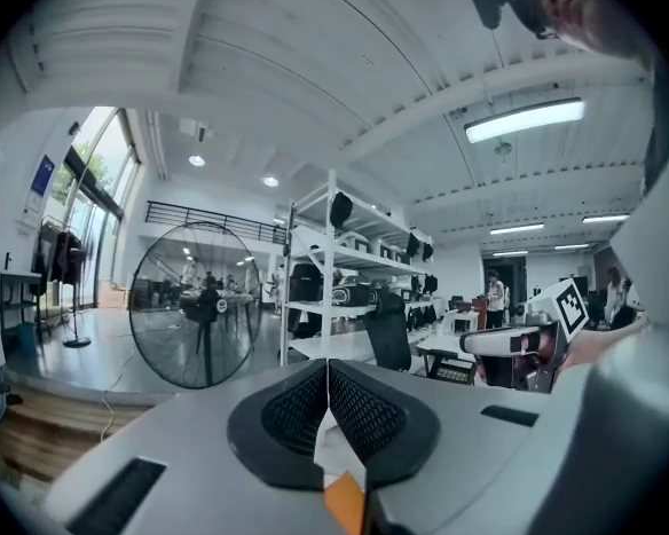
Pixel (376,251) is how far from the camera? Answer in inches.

Around 64.6 in

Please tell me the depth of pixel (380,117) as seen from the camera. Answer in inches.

Around 57.2 in

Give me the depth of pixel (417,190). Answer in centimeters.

Around 275.9 cm

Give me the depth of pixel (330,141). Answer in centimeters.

Around 183.6 cm

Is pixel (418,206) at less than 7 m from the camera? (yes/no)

Yes

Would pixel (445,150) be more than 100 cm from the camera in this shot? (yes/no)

Yes

